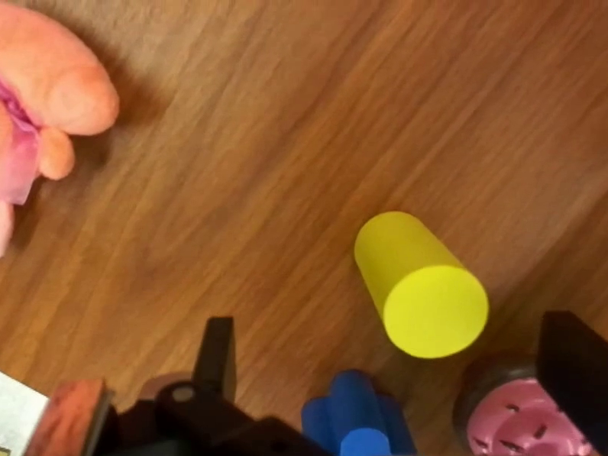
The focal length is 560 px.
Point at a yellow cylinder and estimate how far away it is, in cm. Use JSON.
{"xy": [429, 296], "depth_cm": 15.3}
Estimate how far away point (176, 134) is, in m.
0.204
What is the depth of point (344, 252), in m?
0.221
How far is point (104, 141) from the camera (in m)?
0.205
